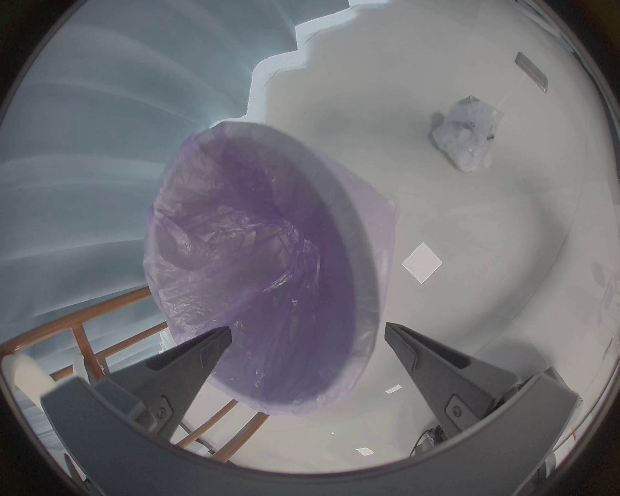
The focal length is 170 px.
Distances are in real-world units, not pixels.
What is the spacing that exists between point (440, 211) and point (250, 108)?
0.502 m

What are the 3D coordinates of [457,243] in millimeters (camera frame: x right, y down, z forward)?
(262, -7, 234)

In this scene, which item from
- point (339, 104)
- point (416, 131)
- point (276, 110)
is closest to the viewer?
point (416, 131)

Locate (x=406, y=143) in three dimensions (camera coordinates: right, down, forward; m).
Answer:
(0.175, -0.189, 0.244)

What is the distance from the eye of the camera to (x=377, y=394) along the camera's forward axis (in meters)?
0.317

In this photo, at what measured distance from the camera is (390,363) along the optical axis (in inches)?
11.78

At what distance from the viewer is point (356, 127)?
272 millimetres

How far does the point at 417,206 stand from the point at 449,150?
4.49 inches

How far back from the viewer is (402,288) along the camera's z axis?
279 millimetres

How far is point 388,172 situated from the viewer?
265 millimetres

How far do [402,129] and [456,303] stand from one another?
340mm

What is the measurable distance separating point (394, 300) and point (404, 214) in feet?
0.520

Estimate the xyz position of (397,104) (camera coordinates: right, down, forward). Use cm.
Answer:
(17.0, -27.5, 23.6)

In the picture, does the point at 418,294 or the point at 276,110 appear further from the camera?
the point at 276,110

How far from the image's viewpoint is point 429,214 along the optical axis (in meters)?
0.248

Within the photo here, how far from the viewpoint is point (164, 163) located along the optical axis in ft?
0.829

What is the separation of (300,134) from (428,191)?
276 millimetres

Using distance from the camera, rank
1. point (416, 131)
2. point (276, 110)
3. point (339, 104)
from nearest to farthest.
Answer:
1. point (416, 131)
2. point (339, 104)
3. point (276, 110)

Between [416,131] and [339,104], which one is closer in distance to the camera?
[416,131]

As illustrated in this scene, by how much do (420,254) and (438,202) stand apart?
0.097m

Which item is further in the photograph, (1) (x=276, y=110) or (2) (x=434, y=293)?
(1) (x=276, y=110)

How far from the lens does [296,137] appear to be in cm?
31.7

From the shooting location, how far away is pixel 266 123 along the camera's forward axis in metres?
0.340
